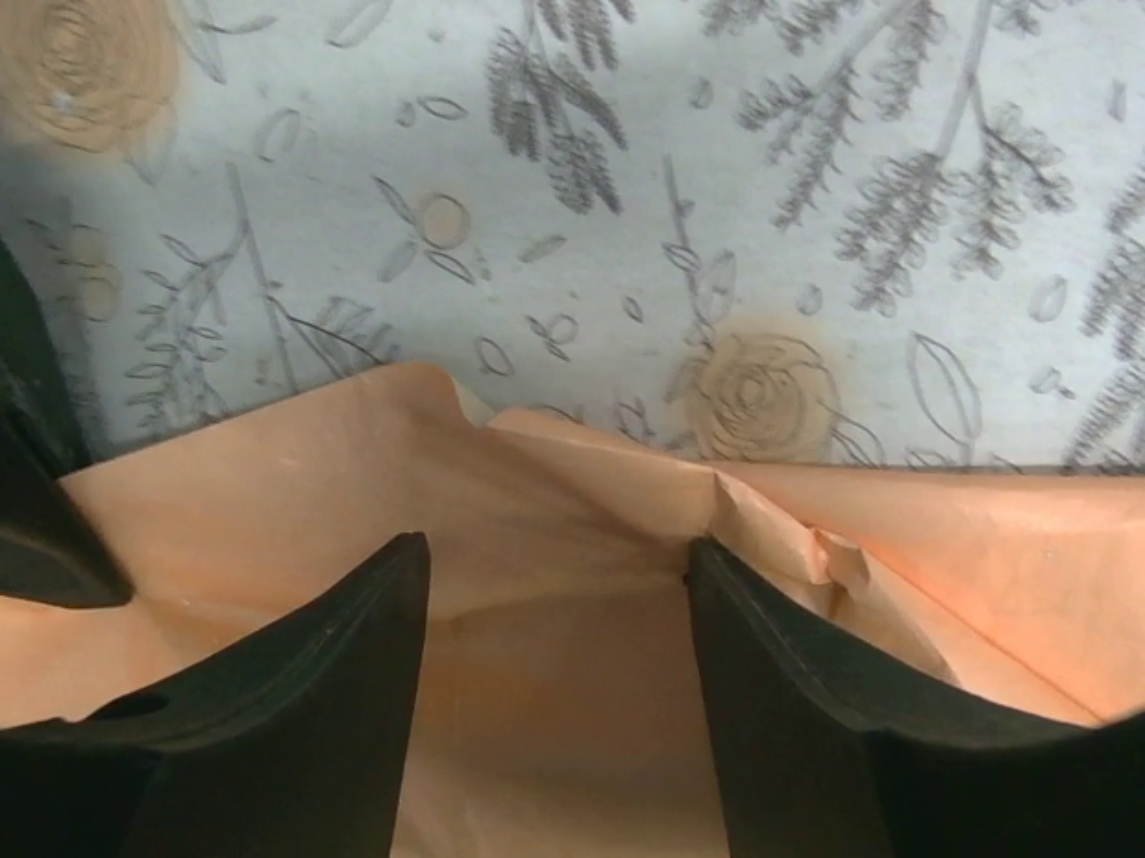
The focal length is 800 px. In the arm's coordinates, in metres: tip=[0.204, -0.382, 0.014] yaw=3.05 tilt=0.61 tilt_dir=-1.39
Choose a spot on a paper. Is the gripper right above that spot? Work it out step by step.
Paper: pixel (1092, 596)
Where the gripper would land: (567, 544)
Error right in the picture ≈ 0.092 m
Error up in the picture ≈ -0.002 m
Picture right, in the arm's axes = (cos(yaw), sin(yaw)) = (cos(3.05), sin(3.05)) = (-0.996, 0.091)
Picture up, in the arm's axes = (-sin(yaw), cos(yaw)) = (-0.091, -0.996)
Move = error right × picture right + error up × picture up = 0.092 × (-0.996, 0.091) + (-0.002) × (-0.091, -0.996) = (-0.091, 0.010) m
Goal = tip + move = (0.204, -0.382) + (-0.091, 0.010) = (0.113, -0.372) m
Distance to move = √((-0.091)² + 0.010²) = 0.092 m
Lined up (within 0.02 m)? 0.092 ≥ 0.02, so no
